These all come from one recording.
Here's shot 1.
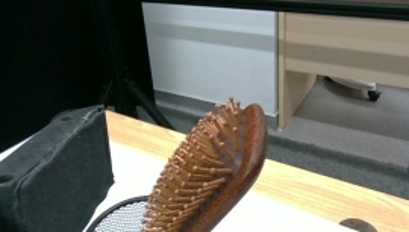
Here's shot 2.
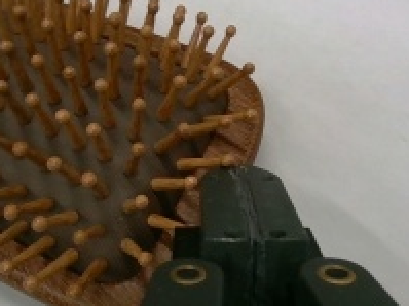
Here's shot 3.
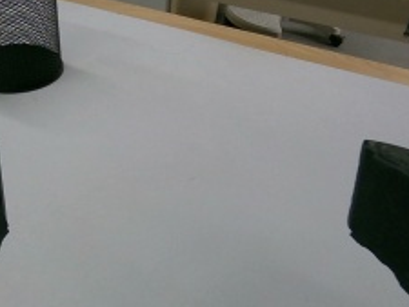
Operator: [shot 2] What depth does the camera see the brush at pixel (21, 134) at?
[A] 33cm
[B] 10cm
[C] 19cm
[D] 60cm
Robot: [B] 10cm
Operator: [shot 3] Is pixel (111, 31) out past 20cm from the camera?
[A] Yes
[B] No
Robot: [A] Yes
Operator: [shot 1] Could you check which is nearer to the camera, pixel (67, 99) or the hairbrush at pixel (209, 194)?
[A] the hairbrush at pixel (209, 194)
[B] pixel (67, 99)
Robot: [A] the hairbrush at pixel (209, 194)
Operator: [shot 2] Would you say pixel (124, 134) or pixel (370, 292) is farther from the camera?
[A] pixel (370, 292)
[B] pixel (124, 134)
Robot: [B] pixel (124, 134)
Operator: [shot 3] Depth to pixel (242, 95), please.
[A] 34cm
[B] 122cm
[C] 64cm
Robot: [A] 34cm
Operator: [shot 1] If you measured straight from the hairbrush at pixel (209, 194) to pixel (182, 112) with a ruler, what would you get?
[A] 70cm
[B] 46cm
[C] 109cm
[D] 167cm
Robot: [D] 167cm
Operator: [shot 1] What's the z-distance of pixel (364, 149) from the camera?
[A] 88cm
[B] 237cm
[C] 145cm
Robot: [C] 145cm
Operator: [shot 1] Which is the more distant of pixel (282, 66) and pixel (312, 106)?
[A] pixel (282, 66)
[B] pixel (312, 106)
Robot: [B] pixel (312, 106)
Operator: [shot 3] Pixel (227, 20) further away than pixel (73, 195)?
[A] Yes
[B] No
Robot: [A] Yes
